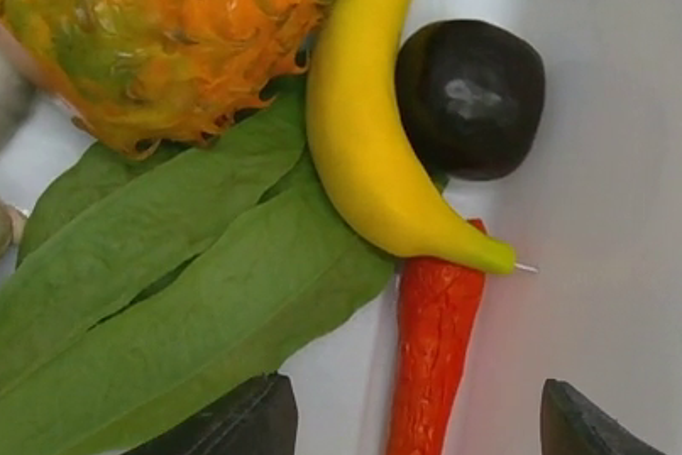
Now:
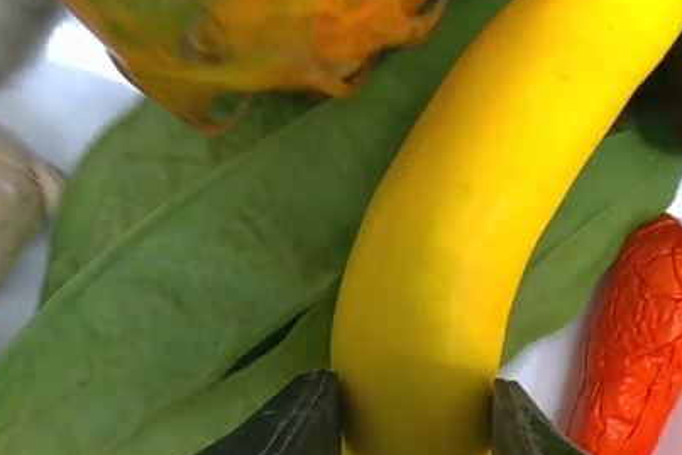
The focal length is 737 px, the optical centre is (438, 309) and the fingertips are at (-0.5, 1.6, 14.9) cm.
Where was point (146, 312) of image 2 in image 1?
[84, 268]
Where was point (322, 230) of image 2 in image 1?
[201, 217]
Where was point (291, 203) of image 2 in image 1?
[180, 202]
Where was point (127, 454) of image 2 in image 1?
[72, 349]
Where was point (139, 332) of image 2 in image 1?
[79, 280]
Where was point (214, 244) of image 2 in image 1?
[128, 226]
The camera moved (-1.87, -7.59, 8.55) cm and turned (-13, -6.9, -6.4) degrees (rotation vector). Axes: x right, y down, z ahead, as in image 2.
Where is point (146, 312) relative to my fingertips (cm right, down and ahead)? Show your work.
In image 1: (84, 268)
Lens distortion: small
Without the rotation = (84, 268) rotated by (13, 6.9, 6.4) degrees = (191, 67)
Parallax in y = 67 - 312 = -245 px
Pixels from centre = 67 - 309 = -242 px
Depth = (focal length * move down - pixels from centre * move ahead) / parallax = (737 * (-7.59) - (-242) * 8.55) / (-245) = (-5593.83 - (-2069.1)) / (-245) = -3524.73 / (-245) = 14.4 cm
Right of the camera = (x - centre x) * depth / focal length = (146 - 438) * 14.4 / 737 = -5.7 cm
Down from the camera = (y - centre y) * depth / focal length = (312 - 309) * 14.4 / 737 = 0.1 cm
From the fingertips = (right, down, depth) - fingertips = (-5.7, 0.1, 14.4) - (-0.5, 1.6, 14.9) = (-5.2, -1.5, -0.5) cm
If I closed now, would that point be between the fingertips? no
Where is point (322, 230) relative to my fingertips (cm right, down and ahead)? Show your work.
In image 1: (201, 217)
Lens distortion: small
Without the rotation = (201, 217) rotated by (13, 6.9, 6.4) degrees = (306, 23)
Parallax in y = 23 - 230 = -207 px
Pixels from centre = 23 - 309 = -286 px
Depth = (focal length * move down - pixels from centre * move ahead) / parallax = (737 * (-7.59) - (-286) * 8.55) / (-207) = (-5593.83 - (-2445.3)) / (-207) = -3148.53 / (-207) = 15.2 cm
Right of the camera = (x - centre x) * depth / focal length = (322 - 438) * 15.2 / 737 = -2.4 cm
Down from the camera = (y - centre y) * depth / focal length = (230 - 309) * 15.2 / 737 = -1.6 cm
From the fingertips = (right, down, depth) - fingertips = (-2.4, -1.6, 15.2) - (-0.5, 1.6, 14.9) = (-1.9, -3.2, 0.3) cm
If I closed now, would that point be between the fingertips? no
